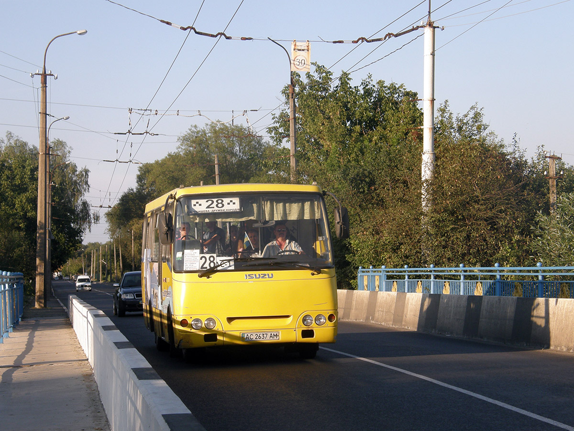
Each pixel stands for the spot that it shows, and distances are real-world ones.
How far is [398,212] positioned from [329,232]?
1596 cm

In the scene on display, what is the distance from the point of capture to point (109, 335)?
8680mm

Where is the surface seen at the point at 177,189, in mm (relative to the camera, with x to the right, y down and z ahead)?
(-1674, -390, 11188)

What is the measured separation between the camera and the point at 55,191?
65.5 metres

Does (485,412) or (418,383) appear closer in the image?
(485,412)

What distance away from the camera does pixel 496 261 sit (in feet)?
82.7

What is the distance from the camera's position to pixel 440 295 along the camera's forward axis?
16109 mm

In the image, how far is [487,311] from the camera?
14.2 metres

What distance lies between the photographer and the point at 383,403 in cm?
736

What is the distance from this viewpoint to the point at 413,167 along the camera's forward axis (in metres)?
27.8

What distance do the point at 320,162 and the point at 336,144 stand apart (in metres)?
3.13

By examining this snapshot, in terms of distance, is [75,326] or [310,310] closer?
[310,310]

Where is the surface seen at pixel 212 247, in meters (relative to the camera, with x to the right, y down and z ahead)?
(-1.05, 0.45, 10.35)

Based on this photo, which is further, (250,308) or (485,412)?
(250,308)

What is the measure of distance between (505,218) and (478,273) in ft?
26.8

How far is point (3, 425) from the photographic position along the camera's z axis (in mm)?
7371

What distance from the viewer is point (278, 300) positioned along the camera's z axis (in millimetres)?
10164

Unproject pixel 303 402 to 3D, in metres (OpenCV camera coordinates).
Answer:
(0.17, 1.91, 7.50)

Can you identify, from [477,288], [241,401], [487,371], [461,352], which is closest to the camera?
[241,401]

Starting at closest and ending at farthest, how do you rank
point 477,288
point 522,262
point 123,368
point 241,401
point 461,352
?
1. point 123,368
2. point 241,401
3. point 461,352
4. point 477,288
5. point 522,262

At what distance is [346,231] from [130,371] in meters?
5.22

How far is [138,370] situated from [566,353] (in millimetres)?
8250

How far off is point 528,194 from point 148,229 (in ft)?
70.5
